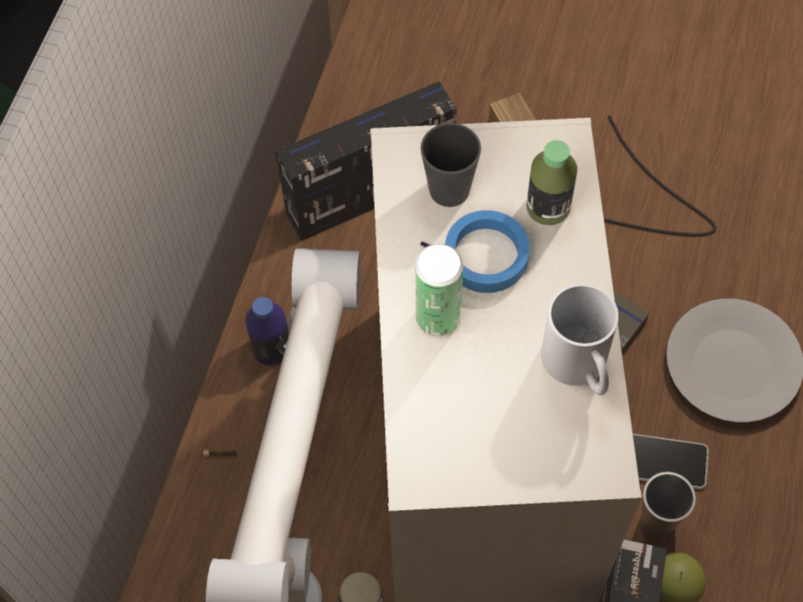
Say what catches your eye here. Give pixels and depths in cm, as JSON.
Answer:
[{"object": "cup", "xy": [666, 503], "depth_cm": 206.6}, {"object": "plate", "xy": [735, 359], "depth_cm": 218.5}]

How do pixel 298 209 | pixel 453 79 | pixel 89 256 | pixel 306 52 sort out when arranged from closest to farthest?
1. pixel 89 256
2. pixel 298 209
3. pixel 453 79
4. pixel 306 52

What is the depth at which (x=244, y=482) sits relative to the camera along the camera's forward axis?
6.915 feet

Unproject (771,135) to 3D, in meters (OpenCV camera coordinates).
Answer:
(0.627, -0.280, 2.379)

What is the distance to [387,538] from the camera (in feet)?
6.78

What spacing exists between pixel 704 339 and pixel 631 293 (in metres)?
0.14

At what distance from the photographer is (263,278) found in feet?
7.43

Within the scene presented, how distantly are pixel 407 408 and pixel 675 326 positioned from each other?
72.1cm

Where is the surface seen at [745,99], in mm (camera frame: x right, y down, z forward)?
(591, -347, 2414)

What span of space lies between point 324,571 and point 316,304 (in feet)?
1.53

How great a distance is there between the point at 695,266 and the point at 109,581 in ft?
3.88

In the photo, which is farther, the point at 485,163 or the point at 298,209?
the point at 298,209

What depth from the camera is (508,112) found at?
2343mm

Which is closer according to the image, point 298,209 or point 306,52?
point 298,209

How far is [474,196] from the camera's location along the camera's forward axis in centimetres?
173.9

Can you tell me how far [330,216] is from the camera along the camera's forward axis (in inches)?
89.54

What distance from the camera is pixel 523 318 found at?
5.450 feet

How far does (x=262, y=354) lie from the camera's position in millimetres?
2165
